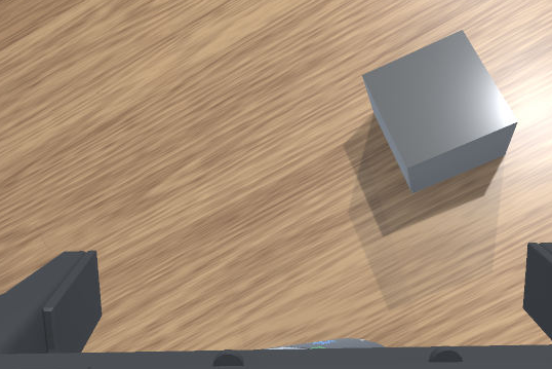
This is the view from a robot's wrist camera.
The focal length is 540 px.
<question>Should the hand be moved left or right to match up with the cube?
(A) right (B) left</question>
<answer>(A)</answer>
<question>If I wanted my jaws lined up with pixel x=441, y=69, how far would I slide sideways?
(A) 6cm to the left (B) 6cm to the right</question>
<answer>(B)</answer>
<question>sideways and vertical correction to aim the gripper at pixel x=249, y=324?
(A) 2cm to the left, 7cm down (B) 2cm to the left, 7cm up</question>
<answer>(A)</answer>
